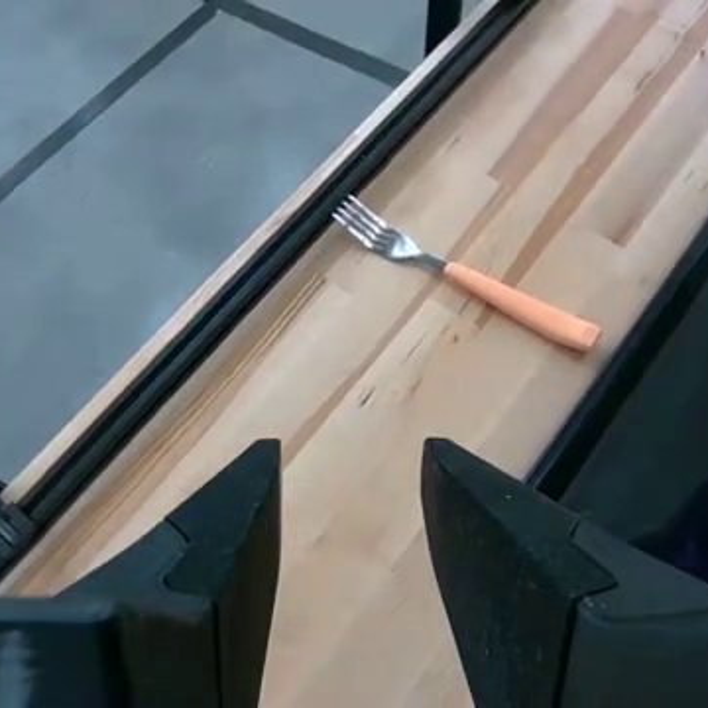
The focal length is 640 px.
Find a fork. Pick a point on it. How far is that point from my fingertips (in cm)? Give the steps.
Where the fingertips would meet: at (360, 471), depth ≈ 11.0 cm
Fork: at (575, 333), depth ≈ 40.9 cm
Forward = object depth - fingertip depth = 40.9 - 11.0 = 29.9 cm
Right of the fingertips ≈ 16.6 cm
Down from the fingertips ≈ -3.6 cm
Total distance = √(forward² + right² + down²) = √(29.9² + 16.6² + (-3.6)²) = 34.4 cm
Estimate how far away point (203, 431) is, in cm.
42.4
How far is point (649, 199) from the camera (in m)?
0.46
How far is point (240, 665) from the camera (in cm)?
6.9
